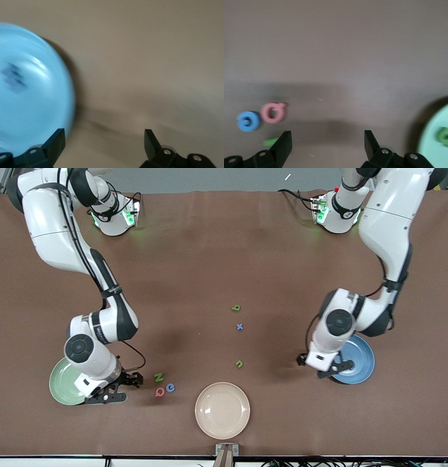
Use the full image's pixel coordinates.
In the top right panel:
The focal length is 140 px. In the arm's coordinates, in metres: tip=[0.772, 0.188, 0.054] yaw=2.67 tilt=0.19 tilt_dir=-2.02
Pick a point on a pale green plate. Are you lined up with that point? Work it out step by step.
Pale green plate: at (434, 151)
Going straight down, the gripper lands at: (330, 123)
Gap right in the image ≈ 0.161 m
Gap up in the image ≈ -0.041 m
Image right, in the arm's axes = (cos(yaw), sin(yaw)) = (cos(2.67), sin(2.67)) = (-0.891, 0.454)
Image up, in the arm's axes = (-sin(yaw), cos(yaw)) = (-0.454, -0.891)
Move = gap right × image right + gap up × image up = 0.161 × (-0.891, 0.454) + (-0.041) × (-0.454, -0.891) = (-0.125, 0.110) m
New position = tip + move = (0.772, 0.188) + (-0.125, 0.110) = (0.647, 0.298) m
Distance to move = √((-0.125)² + 0.110²) = 0.167 m
Lined up (within 0.02 m)? 0.167 ≥ 0.02, so no
